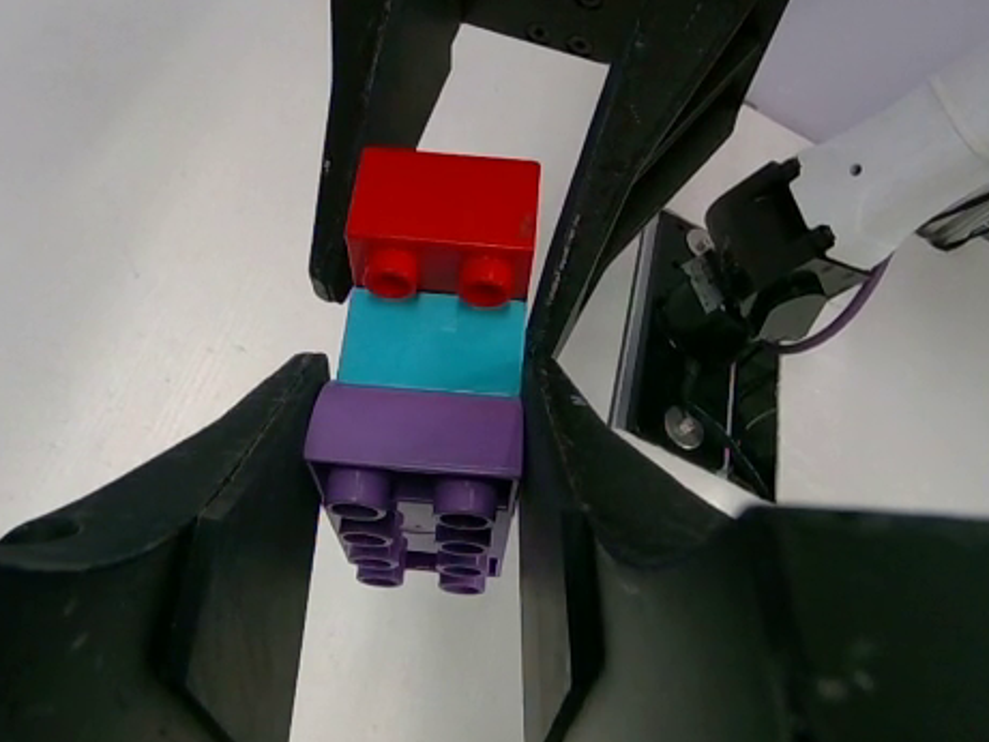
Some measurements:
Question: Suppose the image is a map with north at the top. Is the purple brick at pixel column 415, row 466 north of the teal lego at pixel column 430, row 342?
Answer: no

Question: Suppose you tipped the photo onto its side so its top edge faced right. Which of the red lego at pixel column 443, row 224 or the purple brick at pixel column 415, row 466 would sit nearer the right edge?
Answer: the red lego

